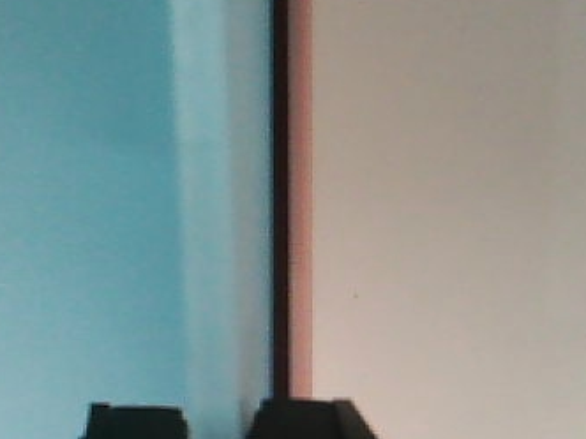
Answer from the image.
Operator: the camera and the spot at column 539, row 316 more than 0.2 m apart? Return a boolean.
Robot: True
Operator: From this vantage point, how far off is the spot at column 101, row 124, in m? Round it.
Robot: About 0.20 m
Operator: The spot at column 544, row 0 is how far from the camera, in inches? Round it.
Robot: About 9 in
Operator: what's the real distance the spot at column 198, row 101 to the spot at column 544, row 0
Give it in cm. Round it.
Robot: About 16 cm
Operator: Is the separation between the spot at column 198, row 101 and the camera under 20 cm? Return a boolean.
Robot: True
